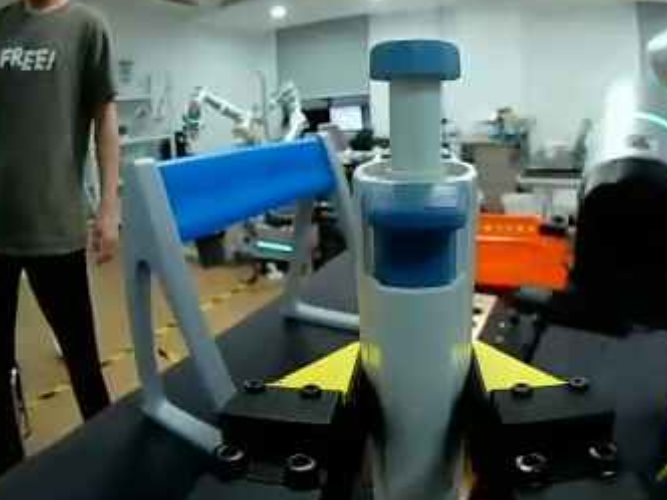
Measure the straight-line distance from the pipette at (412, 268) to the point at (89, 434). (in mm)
They're about 466mm apart.
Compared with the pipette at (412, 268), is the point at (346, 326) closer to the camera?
no
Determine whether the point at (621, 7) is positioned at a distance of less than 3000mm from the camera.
no
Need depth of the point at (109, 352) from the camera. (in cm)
About 198.8cm.
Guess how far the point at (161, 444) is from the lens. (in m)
0.382m or so.
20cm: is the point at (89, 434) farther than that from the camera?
yes
